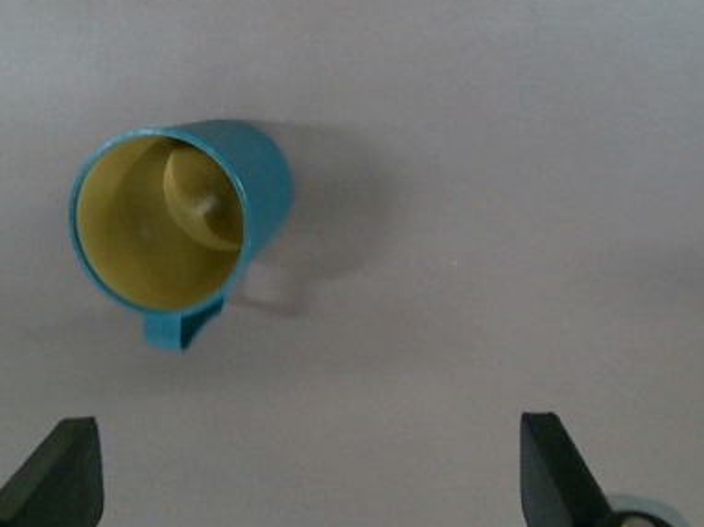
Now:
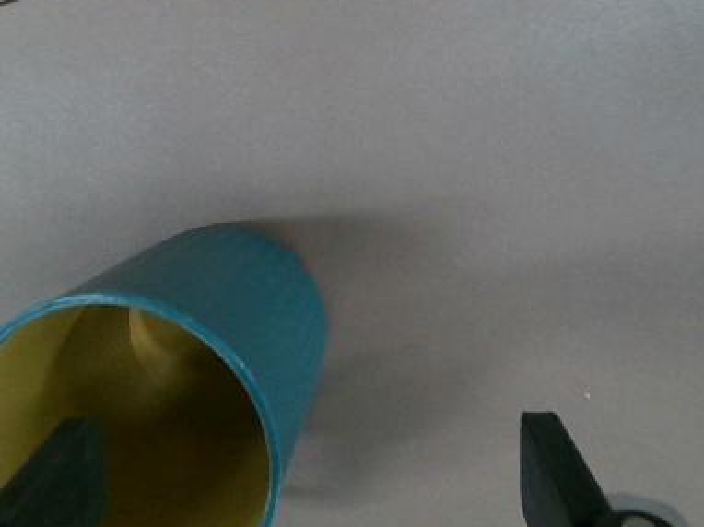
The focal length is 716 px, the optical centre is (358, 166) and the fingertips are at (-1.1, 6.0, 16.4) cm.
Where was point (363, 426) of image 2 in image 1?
[306, 265]
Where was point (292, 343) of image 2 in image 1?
[269, 194]
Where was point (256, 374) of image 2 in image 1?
[247, 197]
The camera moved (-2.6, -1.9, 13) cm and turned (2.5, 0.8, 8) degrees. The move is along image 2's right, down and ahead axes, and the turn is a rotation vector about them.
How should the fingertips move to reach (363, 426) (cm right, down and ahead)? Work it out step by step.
Match in image 1: (306, 265)
Lens distortion: small
Corrected for the turn = (306, 265) rotated by (-2.5, -0.8, -8) degrees = (312, 304)
Disparity in y = 304 − 426 = -122 px
Pixels from centre = 304 − 166 = 138 px
Depth = (focal length × move down − pixels from centre × move ahead) ÷ disparity = (716 × (-1.9) − 138 × 13) ÷ (-122) = (-1360.4 − 1794) ÷ (-122) = -3154.4 ÷ (-122) = 25.9 cm
Right of the camera = (x − centre x) × depth ÷ focal length = (363 − 358) × 25.9 ÷ 716 = 0.2 cm
Down from the camera = (y − centre y) × depth ÷ focal length = (426 − 166) × 25.9 ÷ 716 = 9.4 cm
From the fingertips = (right, down, depth) − fingertips = (0.2, 9.4, 25.9) − (-1.1, 6.0, 16.4) = (1.3, 3.4, 9.5) cm
Between the fingers? no
